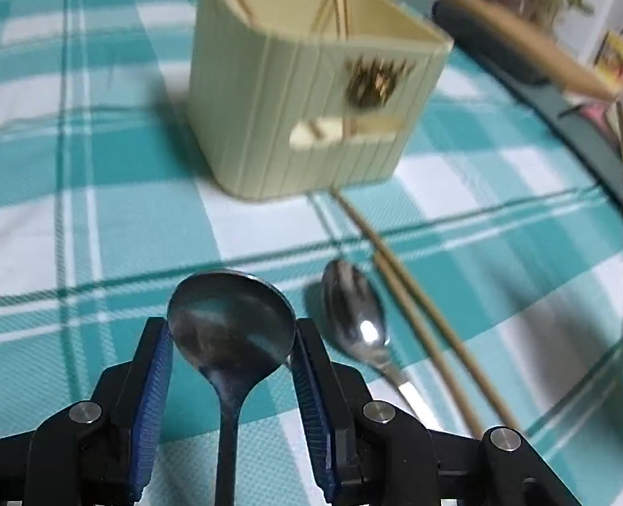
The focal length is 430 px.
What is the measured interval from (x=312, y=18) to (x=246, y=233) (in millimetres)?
199

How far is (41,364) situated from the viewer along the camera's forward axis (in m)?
0.178

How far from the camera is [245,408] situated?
0.668ft

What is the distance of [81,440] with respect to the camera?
66 millimetres

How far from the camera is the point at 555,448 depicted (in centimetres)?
23.4

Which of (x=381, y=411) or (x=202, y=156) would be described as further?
(x=202, y=156)

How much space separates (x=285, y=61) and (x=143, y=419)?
19.1cm

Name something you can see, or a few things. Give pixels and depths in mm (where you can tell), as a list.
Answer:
- cream utensil holder (316, 95): 238 mm
- steel spoon (224, 456)

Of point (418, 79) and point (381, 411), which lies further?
point (418, 79)

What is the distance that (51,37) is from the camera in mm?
366

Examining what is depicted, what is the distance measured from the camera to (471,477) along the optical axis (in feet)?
0.241

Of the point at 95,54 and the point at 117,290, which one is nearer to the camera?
the point at 117,290

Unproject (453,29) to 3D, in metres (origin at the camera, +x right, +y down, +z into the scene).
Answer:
(0.259, -0.369, 0.637)

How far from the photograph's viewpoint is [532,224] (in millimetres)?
378

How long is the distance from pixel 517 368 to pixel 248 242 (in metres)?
0.205

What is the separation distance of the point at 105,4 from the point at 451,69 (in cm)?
49.1

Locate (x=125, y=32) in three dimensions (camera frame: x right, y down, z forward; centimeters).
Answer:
(-20.1, -24.9, 40.3)

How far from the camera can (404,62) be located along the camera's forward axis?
248 millimetres
